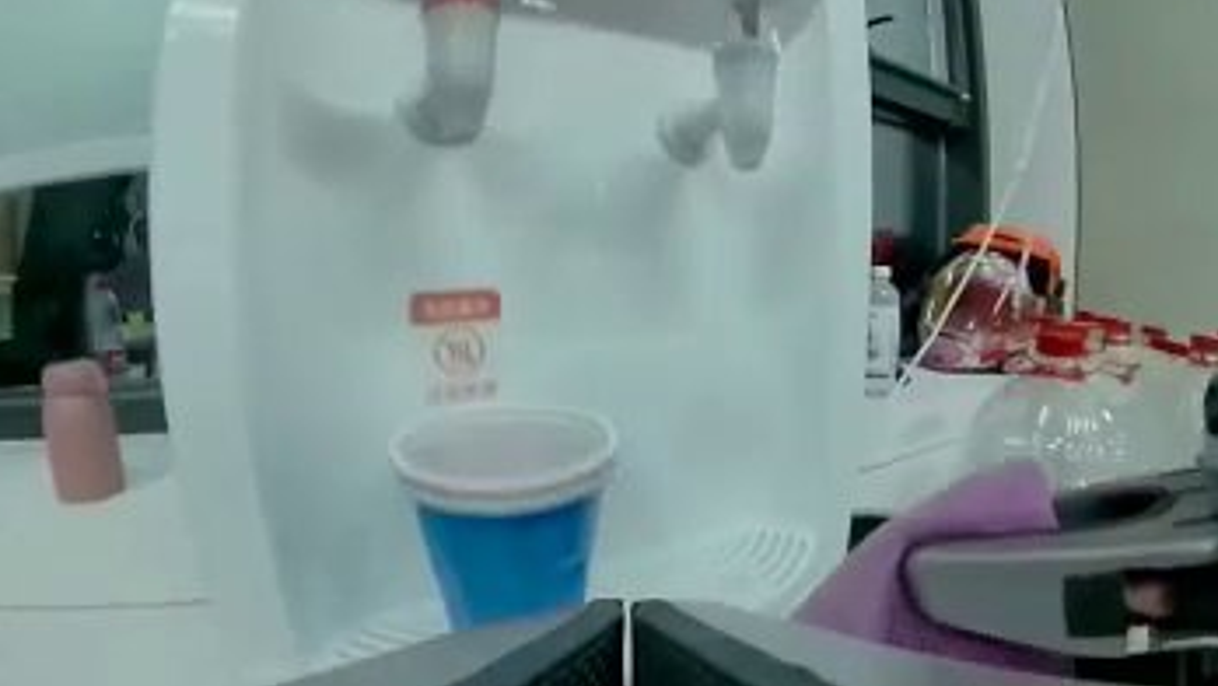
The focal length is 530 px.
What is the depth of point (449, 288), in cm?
19.3
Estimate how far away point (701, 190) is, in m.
0.235
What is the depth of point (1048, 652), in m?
0.123
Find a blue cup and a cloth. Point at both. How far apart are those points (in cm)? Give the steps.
Blue cup: pixel (502, 516), depth: about 14.1 cm
Cloth: pixel (964, 523), depth: about 15.4 cm
Difference across the image: about 14.9 cm
Depth difference = 15.4 - 14.1 = 1.3 cm
Total distance = sqrt(difference across the image^2 + depth difference^2) = sqrt(14.9^2 + 1.3^2) = 15.0 cm
